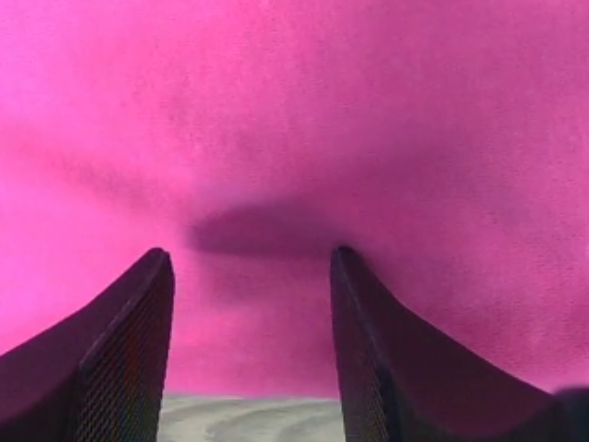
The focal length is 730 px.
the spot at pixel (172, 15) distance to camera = 0.136 metres
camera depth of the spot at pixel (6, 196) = 0.170 metres
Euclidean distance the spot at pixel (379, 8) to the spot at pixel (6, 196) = 0.099 metres
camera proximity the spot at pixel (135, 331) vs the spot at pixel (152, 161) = the spot at pixel (135, 331)
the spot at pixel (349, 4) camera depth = 0.127 metres
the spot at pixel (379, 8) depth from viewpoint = 0.126 metres
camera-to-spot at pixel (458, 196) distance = 0.140 metres
